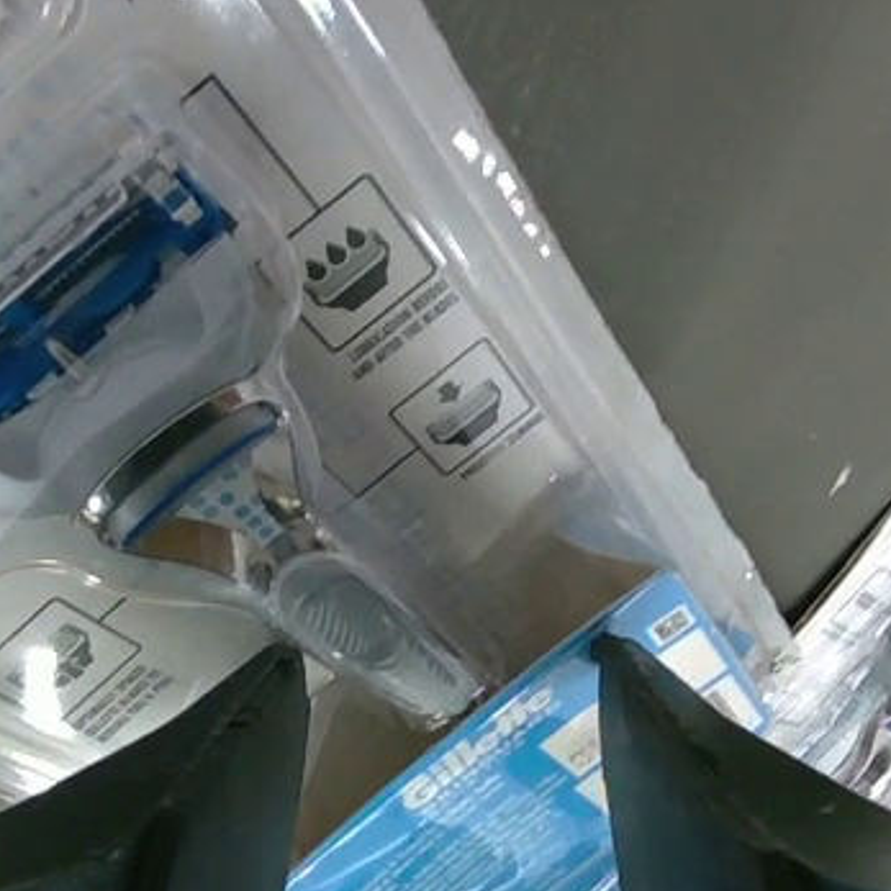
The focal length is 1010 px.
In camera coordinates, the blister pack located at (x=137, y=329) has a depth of 10.0 cm.
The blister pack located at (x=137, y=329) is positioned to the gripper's left.
